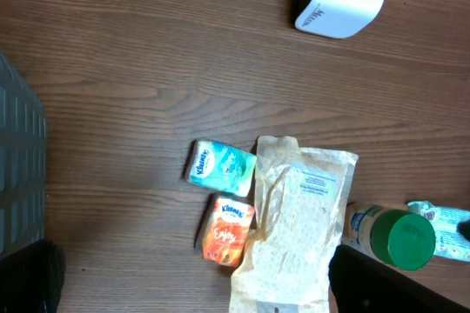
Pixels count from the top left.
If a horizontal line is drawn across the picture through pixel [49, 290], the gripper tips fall above it.
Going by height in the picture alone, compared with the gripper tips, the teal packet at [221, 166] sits higher.
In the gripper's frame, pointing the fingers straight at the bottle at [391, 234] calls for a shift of 0.218 m to the right and 0.142 m down.
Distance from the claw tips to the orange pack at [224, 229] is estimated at 0.245 m.
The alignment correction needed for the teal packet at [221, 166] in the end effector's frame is 0.031 m to the right and 0.081 m down.
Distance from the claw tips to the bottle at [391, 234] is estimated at 0.312 m.
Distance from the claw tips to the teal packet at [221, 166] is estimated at 0.235 m.
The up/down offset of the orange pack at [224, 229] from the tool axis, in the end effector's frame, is 0.150 m down.
